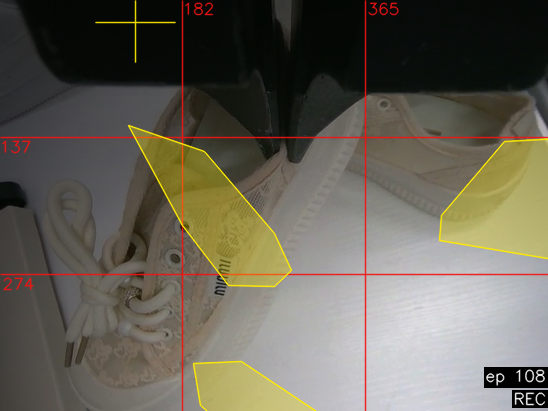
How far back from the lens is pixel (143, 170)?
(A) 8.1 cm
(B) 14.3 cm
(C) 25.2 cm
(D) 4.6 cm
B
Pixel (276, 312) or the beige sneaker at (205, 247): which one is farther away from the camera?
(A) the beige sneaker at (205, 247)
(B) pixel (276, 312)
B
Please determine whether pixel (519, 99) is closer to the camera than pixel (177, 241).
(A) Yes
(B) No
B
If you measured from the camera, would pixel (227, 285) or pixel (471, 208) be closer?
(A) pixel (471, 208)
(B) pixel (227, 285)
B
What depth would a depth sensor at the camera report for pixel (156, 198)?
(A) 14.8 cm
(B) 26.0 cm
A
